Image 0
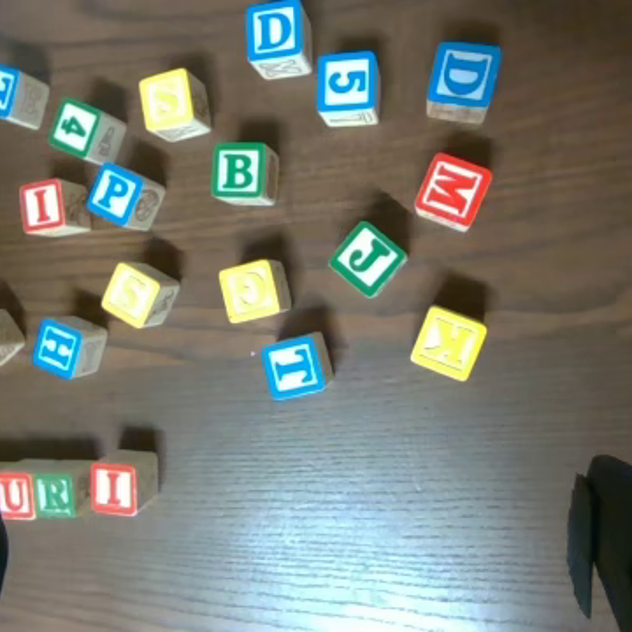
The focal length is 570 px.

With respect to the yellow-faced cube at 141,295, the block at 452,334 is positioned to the right in the frame.
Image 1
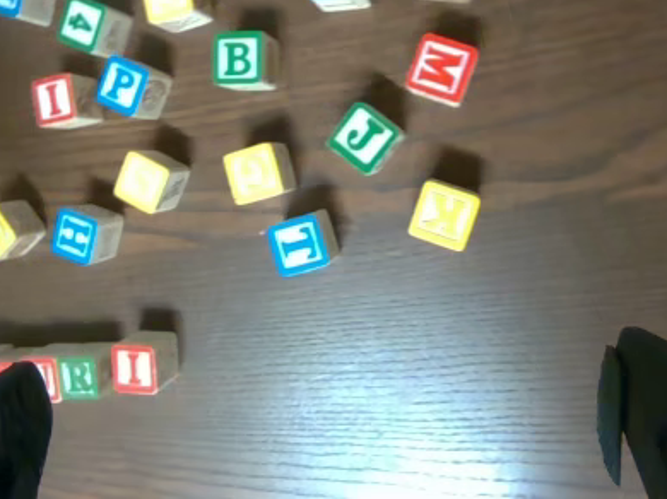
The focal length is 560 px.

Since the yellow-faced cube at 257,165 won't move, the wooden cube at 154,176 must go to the right in the image to meet it.
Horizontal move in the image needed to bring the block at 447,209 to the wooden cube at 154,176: left.
